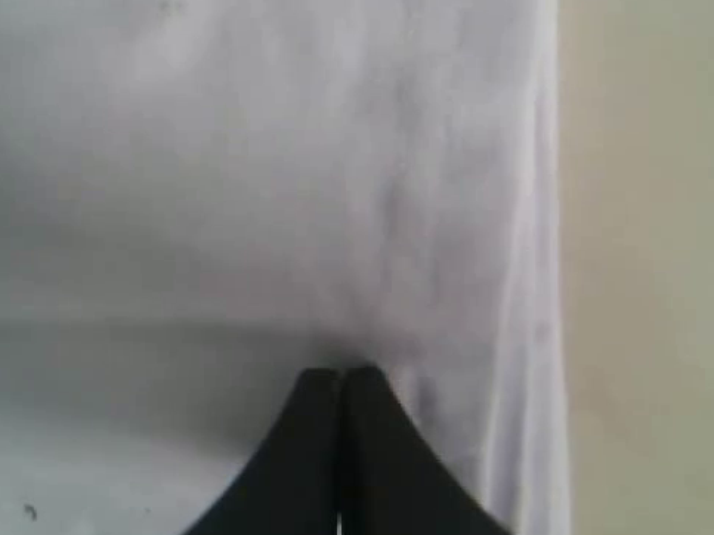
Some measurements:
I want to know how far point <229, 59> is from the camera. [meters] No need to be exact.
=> 0.11 m
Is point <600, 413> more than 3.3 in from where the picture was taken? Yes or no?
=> yes
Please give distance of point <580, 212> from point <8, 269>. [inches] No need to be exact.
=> 4 in
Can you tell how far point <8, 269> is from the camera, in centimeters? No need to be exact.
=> 12 cm
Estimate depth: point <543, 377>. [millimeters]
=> 119 mm
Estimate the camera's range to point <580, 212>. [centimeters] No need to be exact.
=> 12 cm
